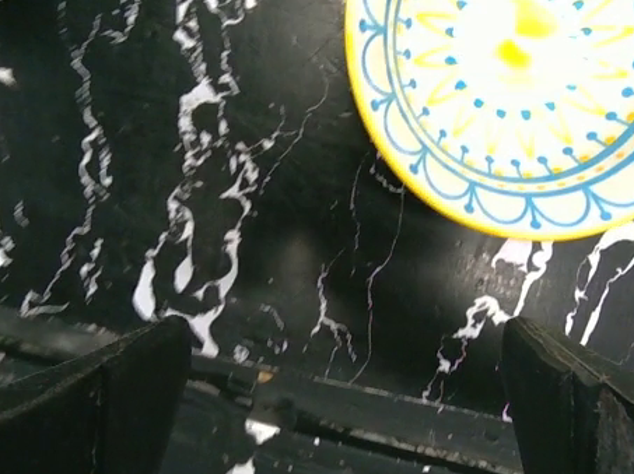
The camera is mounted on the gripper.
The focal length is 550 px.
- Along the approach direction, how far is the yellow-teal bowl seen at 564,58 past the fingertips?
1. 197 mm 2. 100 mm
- 2
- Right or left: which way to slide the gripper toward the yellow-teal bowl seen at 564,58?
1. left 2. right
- 2
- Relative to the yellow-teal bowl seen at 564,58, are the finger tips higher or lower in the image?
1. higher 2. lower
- 2
